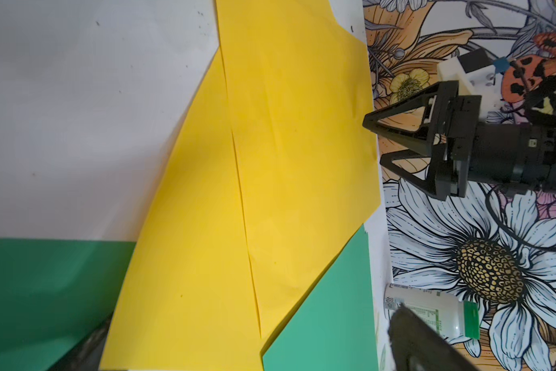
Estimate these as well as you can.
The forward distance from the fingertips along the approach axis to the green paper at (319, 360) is 7 cm.
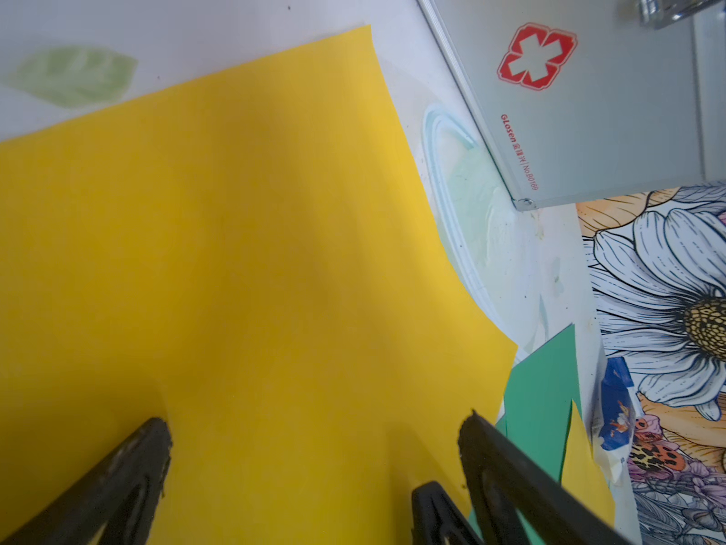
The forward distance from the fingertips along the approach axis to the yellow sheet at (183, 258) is 3 cm.
